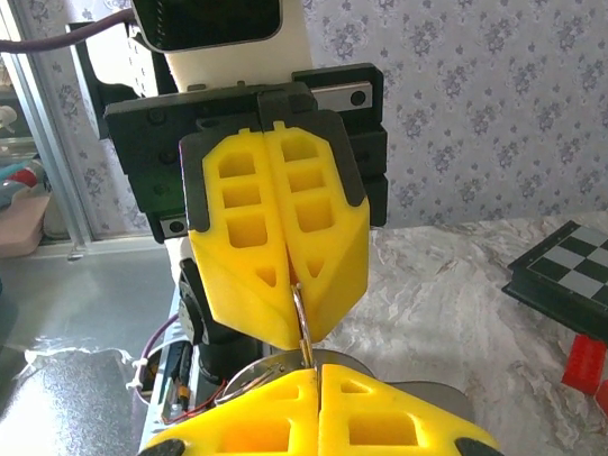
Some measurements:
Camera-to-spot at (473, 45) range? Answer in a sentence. The camera's distance to the spot at (473, 45) comes out to 64.9 cm.
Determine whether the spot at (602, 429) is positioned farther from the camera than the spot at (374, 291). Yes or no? no
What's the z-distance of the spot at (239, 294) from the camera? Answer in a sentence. The image puts the spot at (239, 294) at a depth of 11.4 cm.
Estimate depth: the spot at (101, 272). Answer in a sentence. The image puts the spot at (101, 272) at a depth of 65.8 cm.
